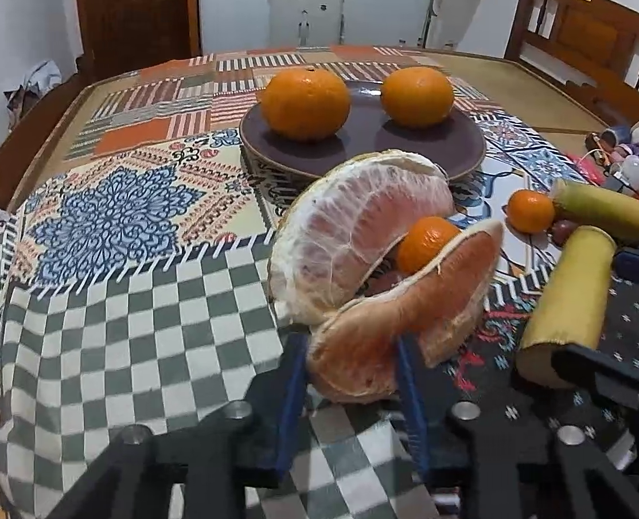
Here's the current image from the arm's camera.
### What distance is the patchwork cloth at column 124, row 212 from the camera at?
8.8 inches or so.

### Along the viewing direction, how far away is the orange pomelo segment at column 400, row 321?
Depth: 4.6 inches.

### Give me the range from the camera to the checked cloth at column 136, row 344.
About 6.0 inches.

